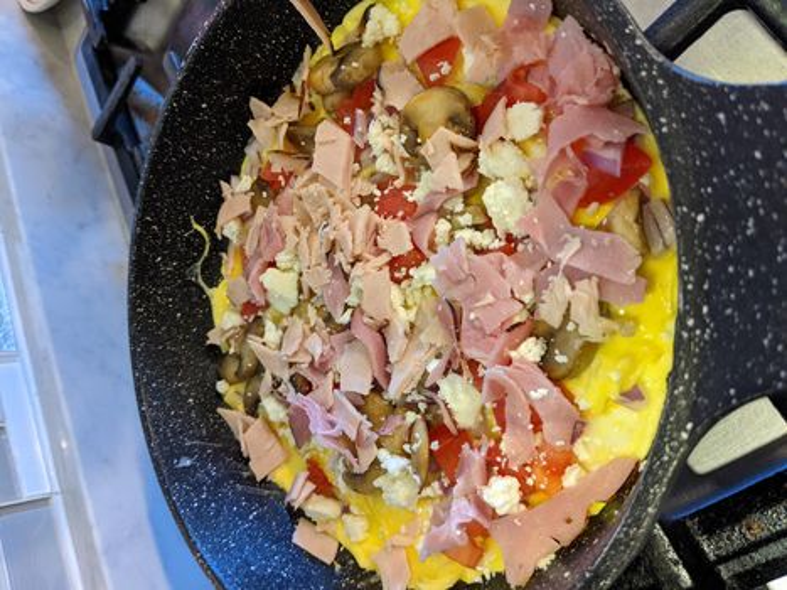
The object referred to as the pink ham piece @ (592, 243) is roughly forty-eight millimetres long.
Measured across, the crumbled feta cheese @ (508, 204) comes to nineteen millimetres.
The real-world distance between the crumbled feta cheese @ (508, 204) and the sliced mushroom @ (437, 113) is approximately fifty-eight millimetres.
